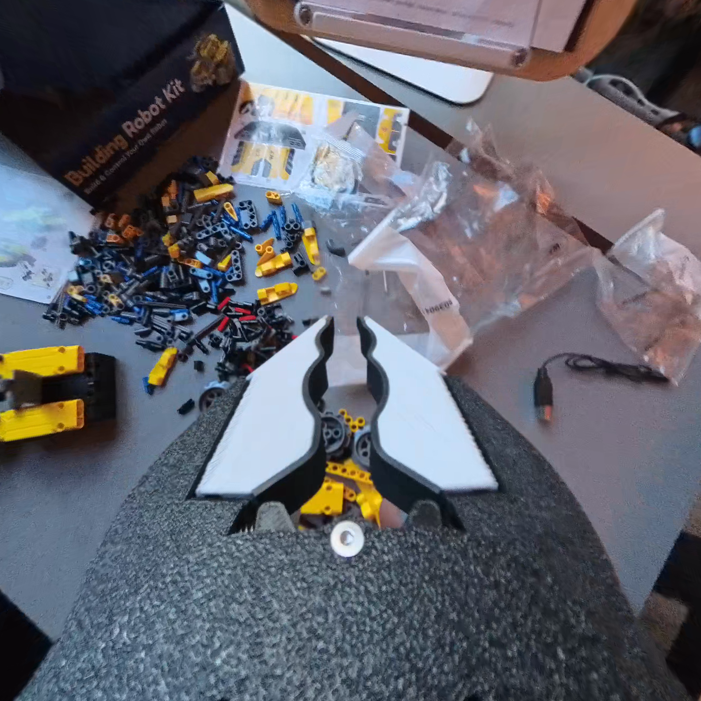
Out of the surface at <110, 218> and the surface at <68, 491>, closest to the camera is the surface at <68, 491>.
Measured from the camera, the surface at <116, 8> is 22 centimeters away.
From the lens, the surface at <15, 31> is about 19 centimeters away.
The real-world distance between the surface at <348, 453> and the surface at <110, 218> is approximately 33 centimeters.
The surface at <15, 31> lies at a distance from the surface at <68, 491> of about 34 centimeters.
